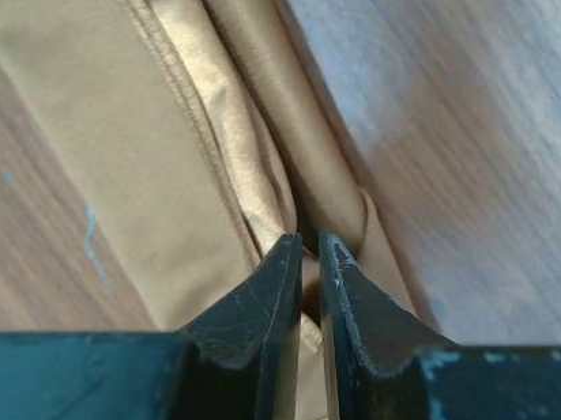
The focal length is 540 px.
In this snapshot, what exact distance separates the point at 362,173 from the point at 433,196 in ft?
0.078

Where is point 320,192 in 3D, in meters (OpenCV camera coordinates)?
(0.013, -0.006, 0.169)

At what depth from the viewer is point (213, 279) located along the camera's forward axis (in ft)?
0.619

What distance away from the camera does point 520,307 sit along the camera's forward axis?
171 millimetres

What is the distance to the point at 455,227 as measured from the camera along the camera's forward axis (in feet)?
0.554

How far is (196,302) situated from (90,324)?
0.063 m

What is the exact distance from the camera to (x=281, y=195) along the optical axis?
169mm

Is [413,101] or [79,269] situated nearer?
[413,101]

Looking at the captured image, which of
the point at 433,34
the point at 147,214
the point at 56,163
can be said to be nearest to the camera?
the point at 433,34

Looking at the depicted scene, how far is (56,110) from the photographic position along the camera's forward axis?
0.182 m

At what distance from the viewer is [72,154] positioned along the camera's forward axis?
0.186m

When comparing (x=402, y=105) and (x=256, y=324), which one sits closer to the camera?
(x=256, y=324)

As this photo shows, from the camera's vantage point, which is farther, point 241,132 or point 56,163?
point 56,163

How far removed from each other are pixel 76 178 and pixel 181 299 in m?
0.056

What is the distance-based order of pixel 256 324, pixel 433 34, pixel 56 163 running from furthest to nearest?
1. pixel 56 163
2. pixel 433 34
3. pixel 256 324

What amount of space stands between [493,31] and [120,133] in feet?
0.396

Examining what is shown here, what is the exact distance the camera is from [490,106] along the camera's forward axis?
0.153 meters

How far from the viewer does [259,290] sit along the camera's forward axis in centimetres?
10.2

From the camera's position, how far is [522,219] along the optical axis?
16.2 cm

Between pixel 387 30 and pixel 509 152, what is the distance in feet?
0.170

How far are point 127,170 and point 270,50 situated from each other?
0.064m

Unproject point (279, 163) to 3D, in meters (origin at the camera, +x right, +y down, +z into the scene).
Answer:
(0.000, -0.015, 0.168)

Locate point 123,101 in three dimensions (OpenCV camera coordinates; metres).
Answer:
(-0.051, -0.035, 0.175)
